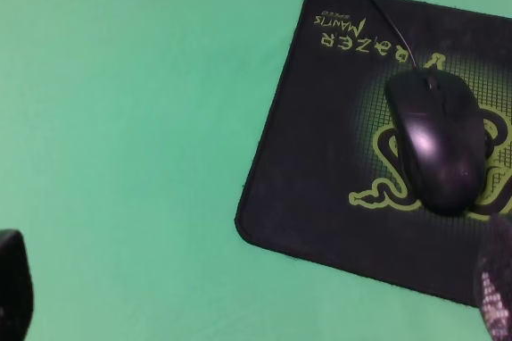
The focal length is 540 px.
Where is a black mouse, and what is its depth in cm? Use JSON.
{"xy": [438, 141], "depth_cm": 35.9}
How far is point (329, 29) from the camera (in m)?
0.459
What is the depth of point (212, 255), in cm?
36.0
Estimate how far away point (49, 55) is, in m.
0.455
